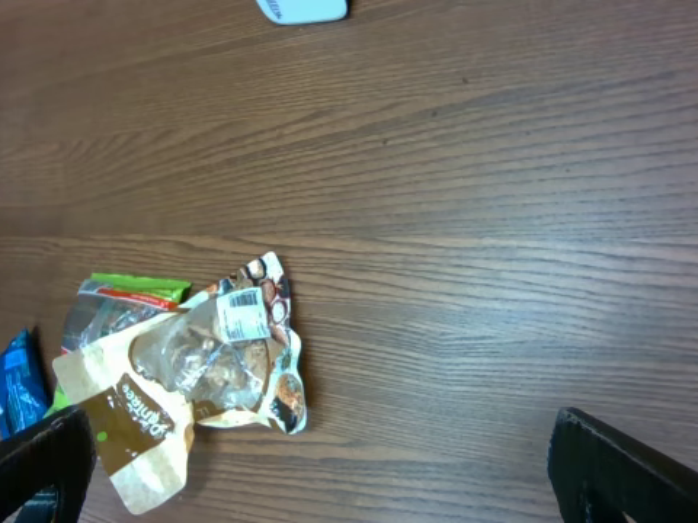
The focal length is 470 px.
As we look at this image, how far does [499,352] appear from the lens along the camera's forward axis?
0.347 meters

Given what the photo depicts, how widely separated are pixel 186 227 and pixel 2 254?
30.2 centimetres

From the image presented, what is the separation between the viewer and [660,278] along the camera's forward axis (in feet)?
1.046

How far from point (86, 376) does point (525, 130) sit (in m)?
0.428

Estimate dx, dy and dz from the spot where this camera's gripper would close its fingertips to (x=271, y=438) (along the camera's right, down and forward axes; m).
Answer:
(-0.060, 0.117, 0.305)

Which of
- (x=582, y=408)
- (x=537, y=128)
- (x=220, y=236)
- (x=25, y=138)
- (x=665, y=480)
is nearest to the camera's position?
(x=665, y=480)

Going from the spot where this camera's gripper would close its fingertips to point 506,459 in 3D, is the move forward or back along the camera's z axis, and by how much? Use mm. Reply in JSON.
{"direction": "forward", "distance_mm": 238}

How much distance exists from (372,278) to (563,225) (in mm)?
146

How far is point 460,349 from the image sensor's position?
1.169ft

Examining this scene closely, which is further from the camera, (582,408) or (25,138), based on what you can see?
(25,138)

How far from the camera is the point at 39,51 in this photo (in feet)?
2.030

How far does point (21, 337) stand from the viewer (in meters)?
0.502

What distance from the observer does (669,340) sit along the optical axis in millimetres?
312

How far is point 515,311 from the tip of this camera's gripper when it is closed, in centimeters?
28.2

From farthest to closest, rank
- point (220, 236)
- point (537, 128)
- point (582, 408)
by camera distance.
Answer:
point (220, 236) → point (537, 128) → point (582, 408)

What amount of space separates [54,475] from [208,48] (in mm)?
511

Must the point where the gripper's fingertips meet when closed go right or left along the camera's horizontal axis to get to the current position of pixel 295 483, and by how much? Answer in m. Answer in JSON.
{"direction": "left", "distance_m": 0.037}

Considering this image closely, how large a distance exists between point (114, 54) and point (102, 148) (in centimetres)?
12.4

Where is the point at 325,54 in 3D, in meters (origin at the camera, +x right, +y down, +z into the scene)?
(-0.023, -0.196, 0.444)

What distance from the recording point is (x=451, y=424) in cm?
35.0

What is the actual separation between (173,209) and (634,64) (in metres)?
0.418

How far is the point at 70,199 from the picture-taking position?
21.42 inches

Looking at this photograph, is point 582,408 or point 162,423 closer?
point 582,408

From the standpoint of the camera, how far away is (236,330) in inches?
15.51

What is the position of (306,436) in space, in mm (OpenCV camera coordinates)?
(-36, 145, 389)

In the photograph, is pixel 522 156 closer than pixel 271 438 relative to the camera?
Yes

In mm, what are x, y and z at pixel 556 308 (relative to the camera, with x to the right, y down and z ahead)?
(144, 33, 338)
